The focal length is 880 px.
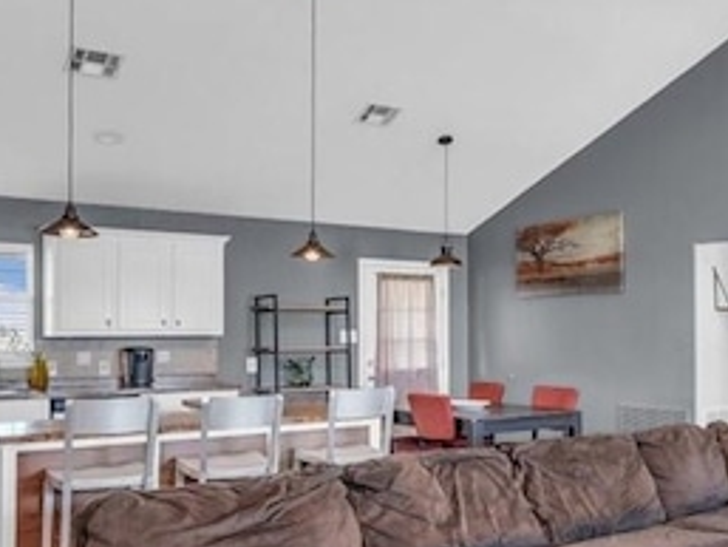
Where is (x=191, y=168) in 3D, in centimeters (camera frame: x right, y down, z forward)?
(-122, -78, 707)

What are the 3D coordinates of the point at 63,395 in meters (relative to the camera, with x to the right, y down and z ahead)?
(-2.07, 0.89, 6.93)

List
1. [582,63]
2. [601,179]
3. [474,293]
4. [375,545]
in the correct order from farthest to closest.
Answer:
[474,293], [601,179], [582,63], [375,545]

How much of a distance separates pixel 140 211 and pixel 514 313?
3.38 metres

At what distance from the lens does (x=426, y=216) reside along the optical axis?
336 inches

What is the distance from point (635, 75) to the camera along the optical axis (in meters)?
6.55

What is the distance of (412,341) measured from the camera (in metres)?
8.93

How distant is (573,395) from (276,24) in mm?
3385

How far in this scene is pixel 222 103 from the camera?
6282 millimetres

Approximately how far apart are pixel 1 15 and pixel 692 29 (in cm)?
430

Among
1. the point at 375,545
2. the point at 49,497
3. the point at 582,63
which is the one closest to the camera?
the point at 375,545

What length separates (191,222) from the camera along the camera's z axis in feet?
25.8

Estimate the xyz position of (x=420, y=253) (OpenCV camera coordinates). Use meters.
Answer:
(0.61, -0.19, 8.88)

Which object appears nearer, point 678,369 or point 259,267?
point 678,369

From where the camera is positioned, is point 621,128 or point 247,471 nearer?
point 247,471

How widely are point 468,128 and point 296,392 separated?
2675 millimetres

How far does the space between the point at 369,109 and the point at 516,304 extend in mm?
2755

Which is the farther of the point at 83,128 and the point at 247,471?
the point at 83,128

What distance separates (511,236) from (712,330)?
246 centimetres

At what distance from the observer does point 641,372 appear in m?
6.96

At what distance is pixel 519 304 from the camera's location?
8.33 m

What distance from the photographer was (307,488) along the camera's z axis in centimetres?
318

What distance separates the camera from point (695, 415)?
6.46 meters
